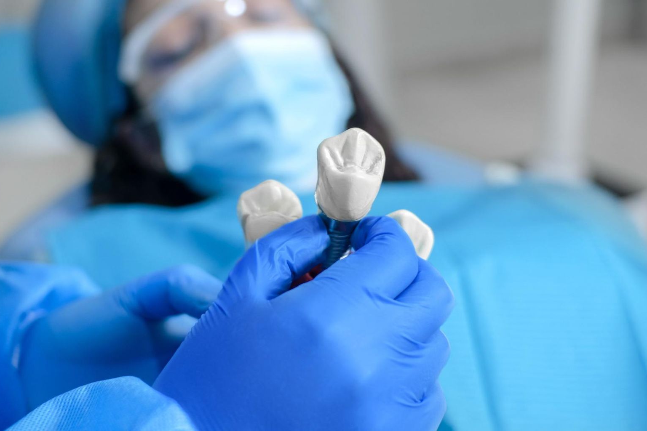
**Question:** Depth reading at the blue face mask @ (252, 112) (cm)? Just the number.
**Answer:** 67.0

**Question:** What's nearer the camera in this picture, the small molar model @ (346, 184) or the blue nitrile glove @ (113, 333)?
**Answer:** small molar model

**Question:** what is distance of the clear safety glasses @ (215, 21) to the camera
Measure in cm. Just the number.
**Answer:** 70.2

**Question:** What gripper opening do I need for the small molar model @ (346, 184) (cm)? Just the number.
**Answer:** 2.6

